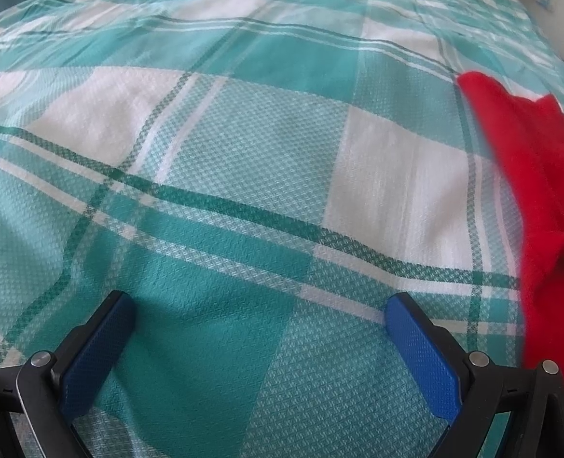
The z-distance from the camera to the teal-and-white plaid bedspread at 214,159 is 0.121 m.
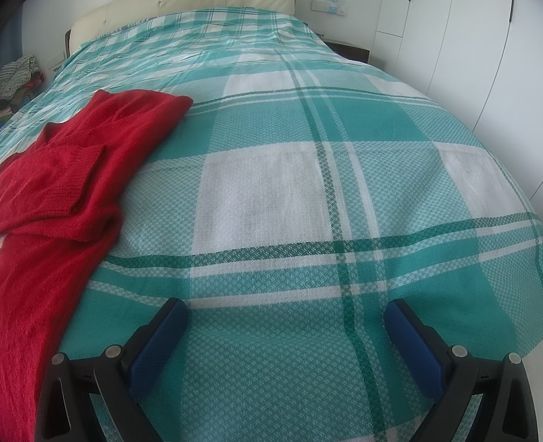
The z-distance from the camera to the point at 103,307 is 0.086 m.
